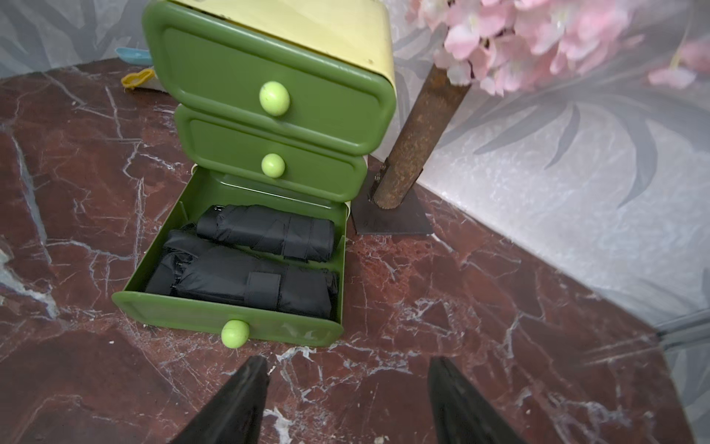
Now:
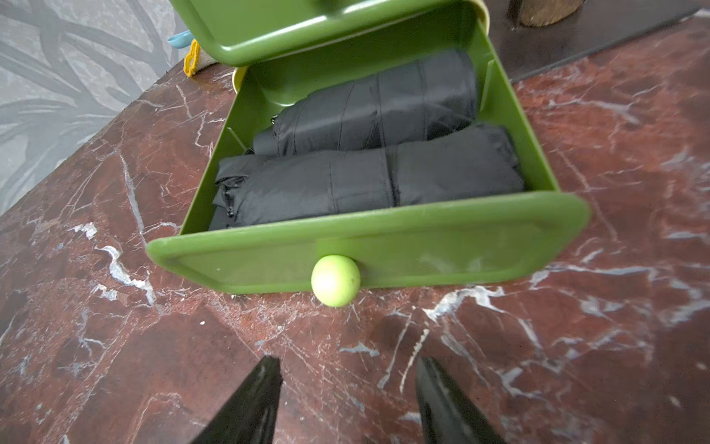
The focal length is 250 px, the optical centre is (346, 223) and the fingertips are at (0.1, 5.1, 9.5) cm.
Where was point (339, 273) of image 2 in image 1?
[239, 331]
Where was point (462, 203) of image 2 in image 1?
[302, 317]
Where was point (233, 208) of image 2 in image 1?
[181, 275]
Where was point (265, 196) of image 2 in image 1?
[207, 276]
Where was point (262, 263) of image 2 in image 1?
[188, 315]
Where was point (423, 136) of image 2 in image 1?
[303, 258]
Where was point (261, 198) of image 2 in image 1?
[204, 276]
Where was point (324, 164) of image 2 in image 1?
[247, 269]
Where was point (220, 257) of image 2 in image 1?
[161, 307]
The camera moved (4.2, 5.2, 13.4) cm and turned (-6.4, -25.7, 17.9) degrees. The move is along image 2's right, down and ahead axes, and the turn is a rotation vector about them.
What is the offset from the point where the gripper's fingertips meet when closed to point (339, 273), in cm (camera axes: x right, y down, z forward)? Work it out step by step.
Match in image 1: (239, 331)
Lens distortion: small, but non-square pixels can throw off triangulation
Depth by eye ≈ 11.3 cm
Right of the camera ≈ -0.3 cm
Down from the camera ≈ 2.1 cm
From the fingertips = (right, down, depth) − fingertips = (-0.3, 2.1, 11.3) − (0.1, 5.1, 9.5) = (-0.4, -3.0, 1.8) cm
Between the fingers? no
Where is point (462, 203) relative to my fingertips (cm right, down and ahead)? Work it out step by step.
Match in image 1: (302, 317)
Lens distortion: small, but non-square pixels can throw off triangulation
Depth by eye ≈ 8.4 cm
Right of the camera = (x − centre x) × depth ÷ focal length = (462 − 346) × 8.4 ÷ 250 = 3.9 cm
Down from the camera = (y − centre y) × depth ÷ focal length = (203 − 223) × 8.4 ÷ 250 = -0.7 cm
From the fingertips = (right, down, depth) − fingertips = (3.9, -0.7, 8.4) − (0.1, 5.1, 9.5) = (3.8, -5.8, -1.1) cm
Between the fingers? no
